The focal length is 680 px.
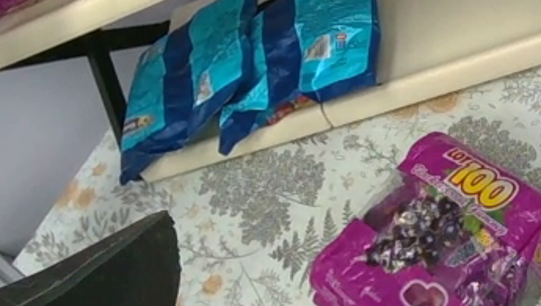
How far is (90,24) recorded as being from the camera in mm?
571

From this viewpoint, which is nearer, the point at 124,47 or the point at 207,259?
the point at 207,259

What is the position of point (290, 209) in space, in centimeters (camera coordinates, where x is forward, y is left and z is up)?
(64.5, -2.1, -5.3)

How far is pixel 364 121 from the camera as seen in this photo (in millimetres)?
649

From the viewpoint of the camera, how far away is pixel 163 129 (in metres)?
0.709

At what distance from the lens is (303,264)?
0.605m

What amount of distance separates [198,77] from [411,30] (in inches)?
8.81

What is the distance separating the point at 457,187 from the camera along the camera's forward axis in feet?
1.570

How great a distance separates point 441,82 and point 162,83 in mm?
302

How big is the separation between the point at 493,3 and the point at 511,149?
0.144 m

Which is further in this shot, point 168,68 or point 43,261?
point 43,261

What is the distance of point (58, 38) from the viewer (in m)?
0.589

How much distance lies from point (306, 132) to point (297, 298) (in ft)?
0.546

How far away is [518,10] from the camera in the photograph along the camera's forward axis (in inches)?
22.63

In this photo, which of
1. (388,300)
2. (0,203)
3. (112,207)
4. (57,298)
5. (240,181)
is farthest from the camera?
(0,203)

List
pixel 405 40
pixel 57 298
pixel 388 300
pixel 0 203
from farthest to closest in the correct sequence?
pixel 0 203
pixel 405 40
pixel 388 300
pixel 57 298

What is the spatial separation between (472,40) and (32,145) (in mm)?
552

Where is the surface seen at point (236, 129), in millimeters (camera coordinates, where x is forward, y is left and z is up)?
(656, 30, 22)

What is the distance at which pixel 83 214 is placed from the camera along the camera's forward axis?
0.812 m

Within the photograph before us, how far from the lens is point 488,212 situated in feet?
1.493

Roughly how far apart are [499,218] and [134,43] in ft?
1.624

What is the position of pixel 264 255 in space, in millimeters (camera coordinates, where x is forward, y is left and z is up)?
(635, 4, -94)

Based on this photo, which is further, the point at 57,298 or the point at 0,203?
the point at 0,203
